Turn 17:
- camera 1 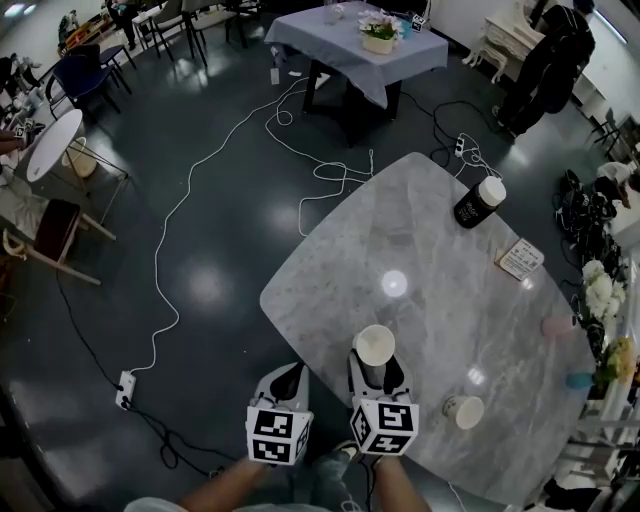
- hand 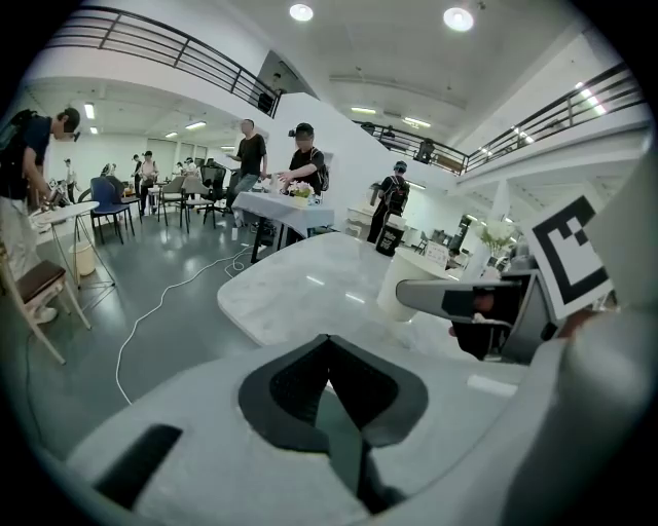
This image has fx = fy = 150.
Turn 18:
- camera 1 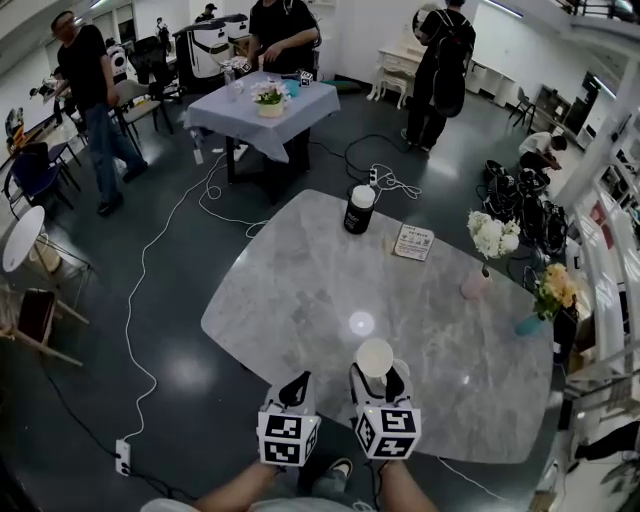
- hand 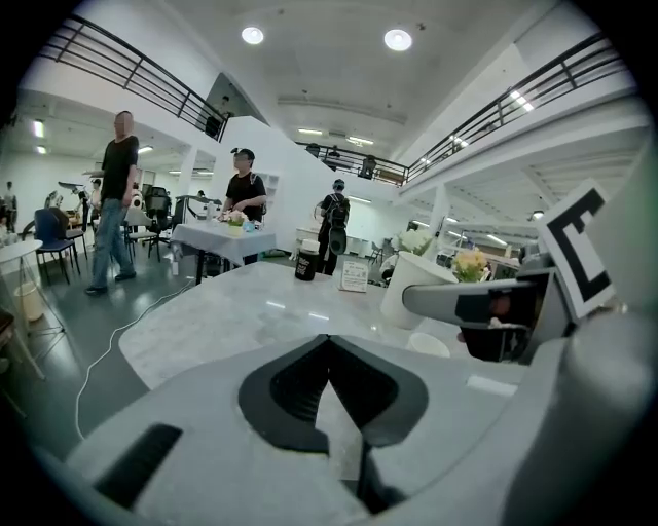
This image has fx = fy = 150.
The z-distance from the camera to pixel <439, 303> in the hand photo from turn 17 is 11 cm.
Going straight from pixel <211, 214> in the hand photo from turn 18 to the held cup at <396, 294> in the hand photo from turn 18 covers 158 cm.
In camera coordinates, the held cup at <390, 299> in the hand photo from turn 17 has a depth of 16 cm.
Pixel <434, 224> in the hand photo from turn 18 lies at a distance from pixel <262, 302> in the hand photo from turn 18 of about 334 cm.
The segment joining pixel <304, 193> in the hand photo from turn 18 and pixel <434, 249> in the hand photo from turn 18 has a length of 308 cm.
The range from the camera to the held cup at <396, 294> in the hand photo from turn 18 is 15 cm.
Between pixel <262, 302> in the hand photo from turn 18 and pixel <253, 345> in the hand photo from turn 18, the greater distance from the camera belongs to pixel <262, 302> in the hand photo from turn 18.
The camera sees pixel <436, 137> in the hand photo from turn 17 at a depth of 415 cm.
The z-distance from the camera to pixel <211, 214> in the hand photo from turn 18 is 118 cm.
